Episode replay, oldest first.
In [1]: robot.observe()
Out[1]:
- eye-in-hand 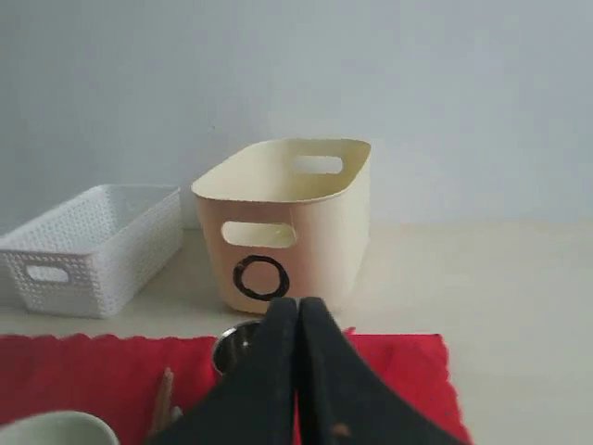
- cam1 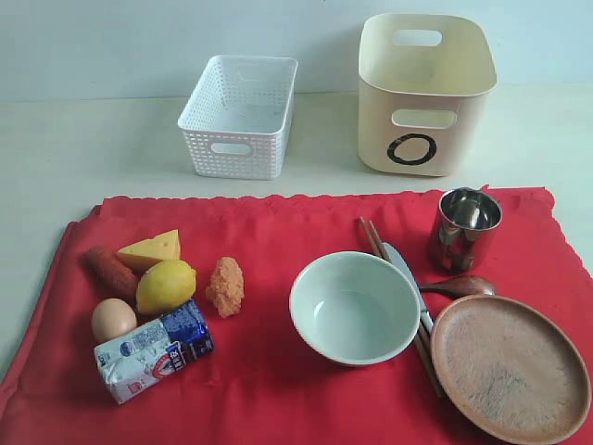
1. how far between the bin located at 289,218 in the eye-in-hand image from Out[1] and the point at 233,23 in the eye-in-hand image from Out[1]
About 320 millimetres.
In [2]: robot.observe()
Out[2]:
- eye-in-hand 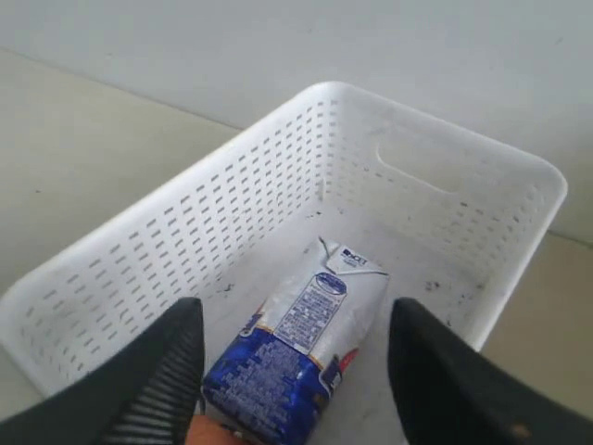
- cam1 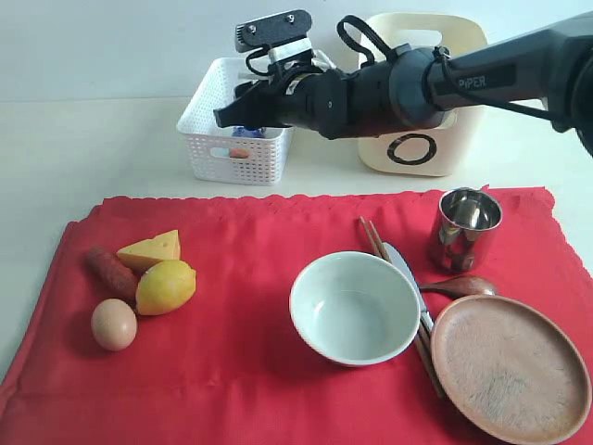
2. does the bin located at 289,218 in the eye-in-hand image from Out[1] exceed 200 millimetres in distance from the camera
Yes.
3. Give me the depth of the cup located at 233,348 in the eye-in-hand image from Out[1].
About 354 millimetres.
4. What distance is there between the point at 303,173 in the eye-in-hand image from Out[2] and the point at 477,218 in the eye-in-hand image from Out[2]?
About 106 millimetres.
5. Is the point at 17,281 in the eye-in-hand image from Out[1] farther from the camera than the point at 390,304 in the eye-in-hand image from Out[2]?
Yes.
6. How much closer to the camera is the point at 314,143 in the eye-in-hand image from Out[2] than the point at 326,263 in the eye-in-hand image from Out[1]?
182 millimetres.
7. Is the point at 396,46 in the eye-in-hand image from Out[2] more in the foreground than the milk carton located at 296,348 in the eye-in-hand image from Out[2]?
No.
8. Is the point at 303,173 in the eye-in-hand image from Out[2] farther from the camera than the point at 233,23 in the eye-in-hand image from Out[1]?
No.
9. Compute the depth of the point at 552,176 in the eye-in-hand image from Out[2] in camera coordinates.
About 212 millimetres.
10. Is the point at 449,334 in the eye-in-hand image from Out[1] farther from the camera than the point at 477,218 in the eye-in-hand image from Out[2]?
Yes.
